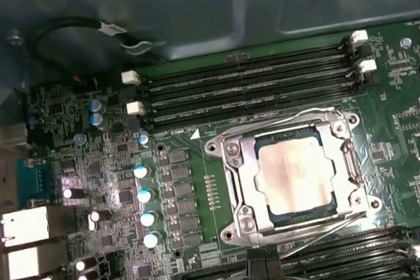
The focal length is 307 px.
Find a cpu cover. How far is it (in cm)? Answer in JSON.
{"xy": [348, 161], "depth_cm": 19.2}
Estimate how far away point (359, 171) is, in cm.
19.2
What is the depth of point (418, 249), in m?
0.172
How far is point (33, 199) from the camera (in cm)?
18.0
